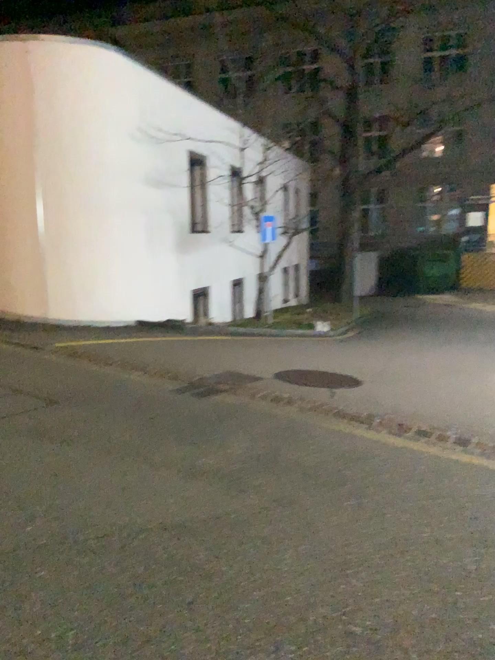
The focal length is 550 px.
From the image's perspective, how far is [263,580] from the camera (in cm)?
247

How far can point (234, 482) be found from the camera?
3.47 meters

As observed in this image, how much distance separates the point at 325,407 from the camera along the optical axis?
197 inches

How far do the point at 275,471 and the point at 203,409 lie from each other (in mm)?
1370

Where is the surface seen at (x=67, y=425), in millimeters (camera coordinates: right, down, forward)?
(-1416, 810, 4336)

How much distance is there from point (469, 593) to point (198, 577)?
47.6 inches

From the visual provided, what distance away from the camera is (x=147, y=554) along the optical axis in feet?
8.65

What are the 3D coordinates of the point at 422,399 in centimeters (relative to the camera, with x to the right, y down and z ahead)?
(159, 70, 497)

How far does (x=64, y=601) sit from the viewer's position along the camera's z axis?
2293mm

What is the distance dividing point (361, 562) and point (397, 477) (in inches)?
42.4

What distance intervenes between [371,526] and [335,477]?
640 millimetres

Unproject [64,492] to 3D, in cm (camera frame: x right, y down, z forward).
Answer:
(-107, 100, 324)

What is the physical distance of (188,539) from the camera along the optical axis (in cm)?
279

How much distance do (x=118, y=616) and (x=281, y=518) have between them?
1.09 m

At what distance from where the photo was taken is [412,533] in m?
2.90

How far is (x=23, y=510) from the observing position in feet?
9.91

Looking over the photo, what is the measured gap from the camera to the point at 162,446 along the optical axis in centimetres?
401
